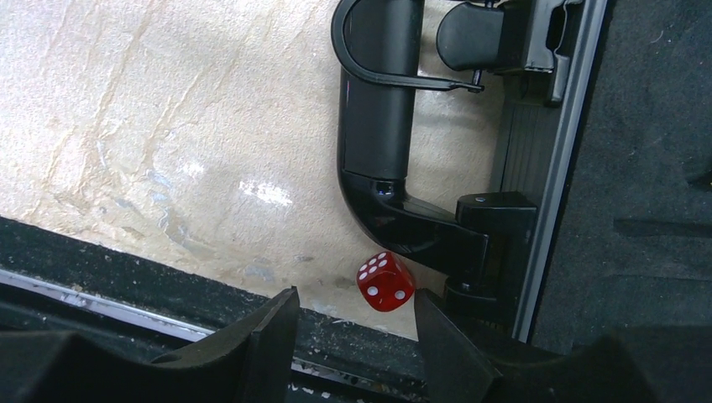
point (695, 124) further from lens than point (243, 99)
(Y/N) Answer: N
Is point (390, 372) at a shallower depth than point (268, 375)? (Y/N) Answer: N
For this image, determine the depth of point (667, 290). Answer: The camera is 12 centimeters from point (667, 290).
